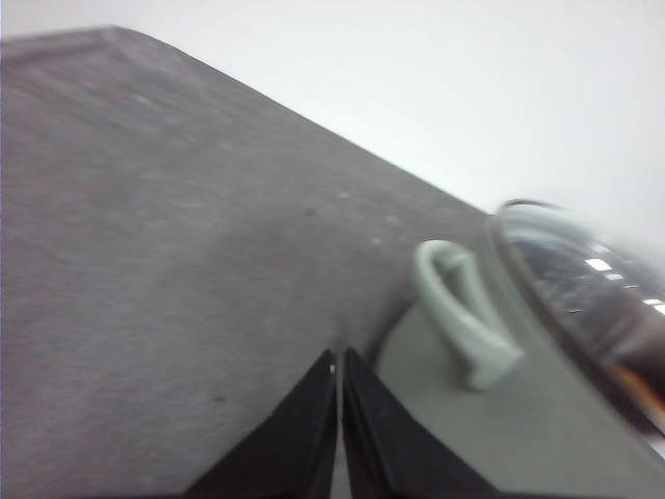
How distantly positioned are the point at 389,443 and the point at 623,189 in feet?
2.637

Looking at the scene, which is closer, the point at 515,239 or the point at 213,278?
the point at 515,239

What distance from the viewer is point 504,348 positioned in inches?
7.52

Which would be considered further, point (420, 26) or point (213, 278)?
point (420, 26)

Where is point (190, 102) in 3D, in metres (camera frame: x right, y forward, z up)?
(-0.189, 0.578, 0.179)

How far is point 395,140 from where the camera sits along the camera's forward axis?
0.741 m

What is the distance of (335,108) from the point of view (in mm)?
724

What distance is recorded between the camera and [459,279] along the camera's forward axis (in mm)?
237

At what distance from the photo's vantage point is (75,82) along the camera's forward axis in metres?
0.477

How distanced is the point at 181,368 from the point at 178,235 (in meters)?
0.125

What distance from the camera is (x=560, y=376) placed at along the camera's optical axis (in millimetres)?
178

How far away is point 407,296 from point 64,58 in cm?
44.5

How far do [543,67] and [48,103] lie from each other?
611 millimetres

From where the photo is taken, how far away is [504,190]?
2.515 ft

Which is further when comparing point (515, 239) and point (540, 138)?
point (540, 138)

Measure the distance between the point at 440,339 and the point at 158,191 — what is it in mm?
273

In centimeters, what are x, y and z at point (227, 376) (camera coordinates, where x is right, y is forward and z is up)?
(-6.9, 27.6, -7.5)

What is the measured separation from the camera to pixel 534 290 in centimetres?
19.6

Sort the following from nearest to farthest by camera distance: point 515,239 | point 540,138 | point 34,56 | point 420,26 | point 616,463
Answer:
point 616,463 → point 515,239 → point 34,56 → point 420,26 → point 540,138

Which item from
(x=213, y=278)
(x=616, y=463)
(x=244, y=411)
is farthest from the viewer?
(x=213, y=278)

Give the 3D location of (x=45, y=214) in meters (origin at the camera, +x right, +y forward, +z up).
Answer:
(-0.196, 0.310, 0.022)

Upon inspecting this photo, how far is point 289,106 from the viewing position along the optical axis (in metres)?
0.728

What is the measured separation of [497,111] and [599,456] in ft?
2.035
